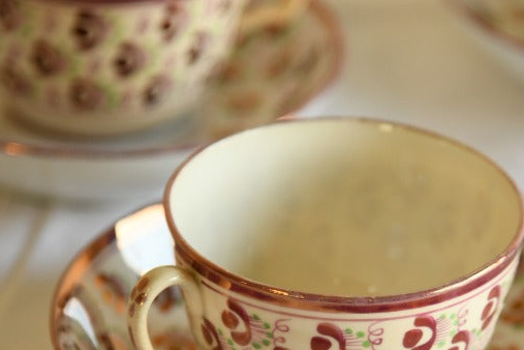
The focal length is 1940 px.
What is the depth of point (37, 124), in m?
0.553
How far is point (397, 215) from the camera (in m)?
0.485
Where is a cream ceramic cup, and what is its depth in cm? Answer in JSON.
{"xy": [335, 271], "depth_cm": 49.2}
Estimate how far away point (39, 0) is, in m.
0.512
